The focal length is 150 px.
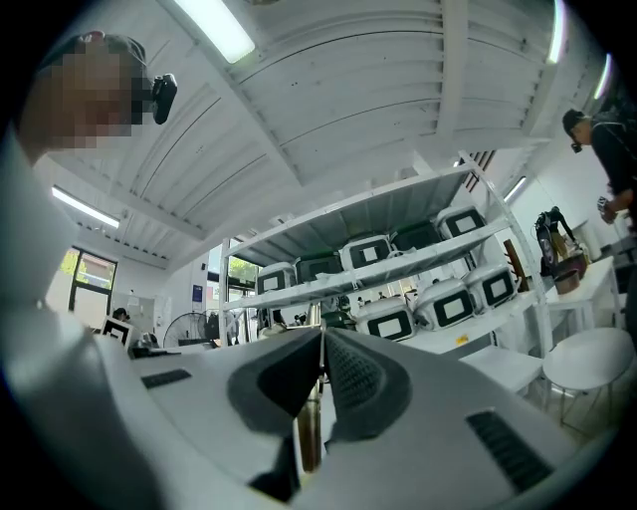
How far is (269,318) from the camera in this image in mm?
1408

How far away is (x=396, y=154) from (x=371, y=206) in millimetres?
1197

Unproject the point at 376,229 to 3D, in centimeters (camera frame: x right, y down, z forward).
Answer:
(45.6, -20.5, 124.8)

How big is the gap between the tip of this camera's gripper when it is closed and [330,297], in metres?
1.259

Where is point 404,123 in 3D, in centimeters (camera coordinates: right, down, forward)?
(92.0, -149.1, 126.2)

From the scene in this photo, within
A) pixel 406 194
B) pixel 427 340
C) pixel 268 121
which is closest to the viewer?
pixel 427 340

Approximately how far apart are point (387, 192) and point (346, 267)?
1.646 ft

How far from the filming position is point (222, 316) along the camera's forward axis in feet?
2.991

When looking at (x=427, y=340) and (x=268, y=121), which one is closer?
(x=427, y=340)

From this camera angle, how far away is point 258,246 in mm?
1118

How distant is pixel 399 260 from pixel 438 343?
1.353ft

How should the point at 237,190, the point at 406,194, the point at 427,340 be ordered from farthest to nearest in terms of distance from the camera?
the point at 237,190 → the point at 406,194 → the point at 427,340

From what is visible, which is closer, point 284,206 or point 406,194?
point 406,194

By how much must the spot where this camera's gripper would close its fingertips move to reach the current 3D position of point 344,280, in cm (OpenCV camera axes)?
(10.8, 7.8, 60.6)

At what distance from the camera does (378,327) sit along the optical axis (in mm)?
759

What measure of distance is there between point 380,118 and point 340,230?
1.351 metres

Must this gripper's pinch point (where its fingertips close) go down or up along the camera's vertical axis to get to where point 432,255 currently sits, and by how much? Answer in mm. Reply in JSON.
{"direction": "up", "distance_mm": 43}

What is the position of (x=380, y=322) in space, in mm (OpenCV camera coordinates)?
(317, 386, 766)

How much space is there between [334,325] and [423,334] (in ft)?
1.713

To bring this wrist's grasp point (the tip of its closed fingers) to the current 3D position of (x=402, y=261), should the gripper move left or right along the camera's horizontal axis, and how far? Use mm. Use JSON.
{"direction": "right", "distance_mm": 373}

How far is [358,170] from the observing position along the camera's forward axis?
162.9cm

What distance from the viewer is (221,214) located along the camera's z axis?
6.653ft

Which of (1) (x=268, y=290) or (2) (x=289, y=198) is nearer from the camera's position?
(1) (x=268, y=290)

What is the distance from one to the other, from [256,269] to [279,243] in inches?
194.64

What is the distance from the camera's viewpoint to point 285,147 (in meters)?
1.403

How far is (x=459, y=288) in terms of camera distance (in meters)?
0.660

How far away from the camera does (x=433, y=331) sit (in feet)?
2.175
